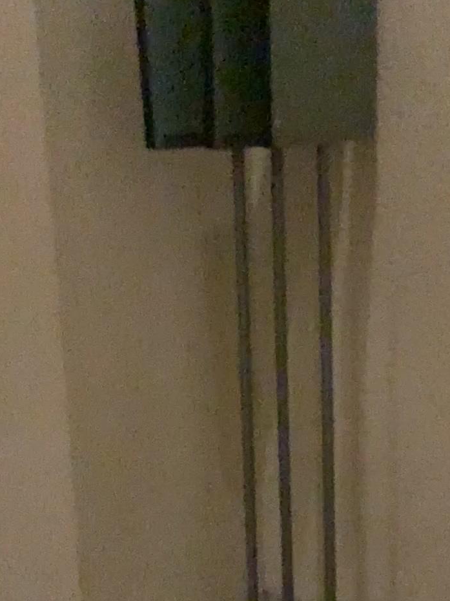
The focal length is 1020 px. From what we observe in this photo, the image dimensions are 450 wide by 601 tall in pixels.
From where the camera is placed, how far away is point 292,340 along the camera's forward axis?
2220mm

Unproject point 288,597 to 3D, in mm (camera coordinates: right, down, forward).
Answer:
(148, 699, 2367)

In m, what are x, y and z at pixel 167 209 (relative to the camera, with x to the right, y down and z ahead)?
(-0.11, -0.18, 2.06)

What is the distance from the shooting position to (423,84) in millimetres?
1978

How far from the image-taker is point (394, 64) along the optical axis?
200 centimetres

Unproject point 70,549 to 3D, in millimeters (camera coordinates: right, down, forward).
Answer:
(-297, 477, 1963)

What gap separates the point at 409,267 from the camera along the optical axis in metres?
2.06

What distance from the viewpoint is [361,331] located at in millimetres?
2154

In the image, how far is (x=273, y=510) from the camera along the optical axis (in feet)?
7.58

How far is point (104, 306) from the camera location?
192cm

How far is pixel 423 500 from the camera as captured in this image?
2.14 m

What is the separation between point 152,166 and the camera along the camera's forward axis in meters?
2.05
